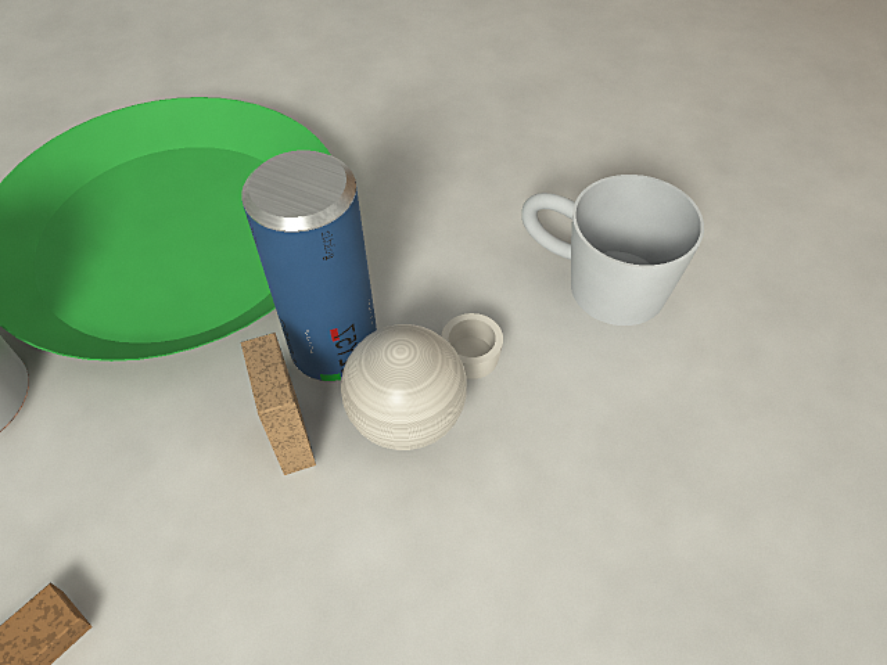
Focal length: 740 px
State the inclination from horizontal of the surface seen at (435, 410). 63 deg
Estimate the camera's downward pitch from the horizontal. 54 deg
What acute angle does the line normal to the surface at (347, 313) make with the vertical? 90 deg
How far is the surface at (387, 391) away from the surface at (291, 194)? 0.103 meters
